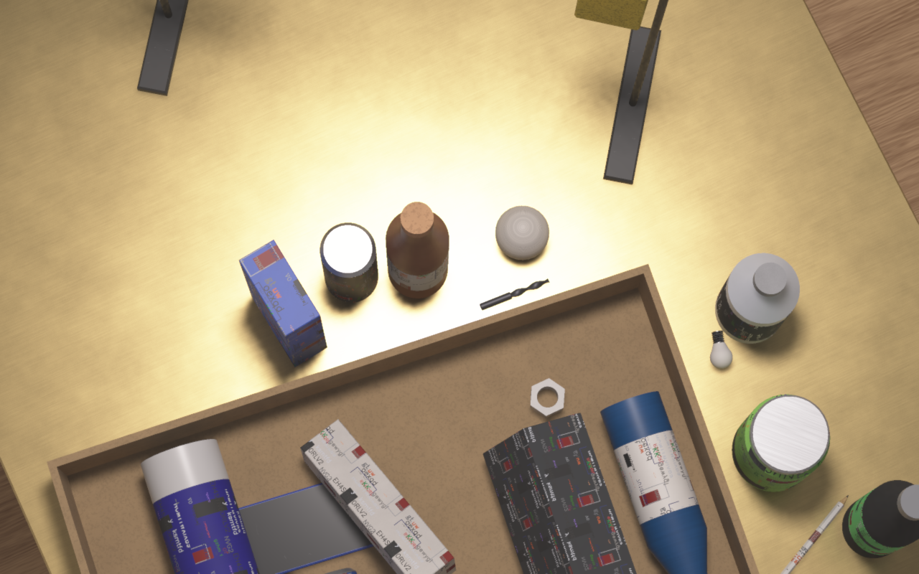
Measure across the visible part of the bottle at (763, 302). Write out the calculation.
Actual size ≈ 6.6 cm
Opposite edges: (727, 278), (786, 318)
Apparent size = √((786 - 727)² + (318 - 278)²) = 71 px
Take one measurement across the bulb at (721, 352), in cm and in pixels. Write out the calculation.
Actual size ≈ 3.7 cm
Opposite edges: (721, 331), (721, 368)
Apparent size = 368 - 331 = 37 px
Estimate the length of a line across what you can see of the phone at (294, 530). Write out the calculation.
Actual size ≈ 9.7 cm
Opposite edges: (251, 544), (347, 514)
Apparent size = √((347 - 251)² + (544 - 514)²) = 101 px
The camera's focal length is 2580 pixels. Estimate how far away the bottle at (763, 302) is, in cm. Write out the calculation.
Depth = focal length × actual size / apparent size = 2580 × 6.6 / 71 = 239.8 cm
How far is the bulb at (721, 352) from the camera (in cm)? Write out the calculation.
Depth = focal length × actual size / apparent size = 2580 × 3.7 / 37 = 258.0 cm
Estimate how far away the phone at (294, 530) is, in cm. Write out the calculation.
Depth = focal length × actual size / apparent size = 2580 × 9.7 / 101 = 247.8 cm
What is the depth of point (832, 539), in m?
2.492
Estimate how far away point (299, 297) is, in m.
2.351
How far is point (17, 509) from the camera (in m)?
3.170
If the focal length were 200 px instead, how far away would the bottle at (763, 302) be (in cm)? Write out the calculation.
Depth = focal length × actual size / apparent size = 200 × 6.6 / 71 = 18.6 cm
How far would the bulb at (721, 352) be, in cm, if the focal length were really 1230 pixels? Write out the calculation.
Depth = focal length × actual size / apparent size = 1230 × 3.7 / 37 = 123.0 cm
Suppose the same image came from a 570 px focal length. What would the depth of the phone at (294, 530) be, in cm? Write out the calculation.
Depth = focal length × actual size / apparent size = 570 × 9.7 / 101 = 54.7 cm
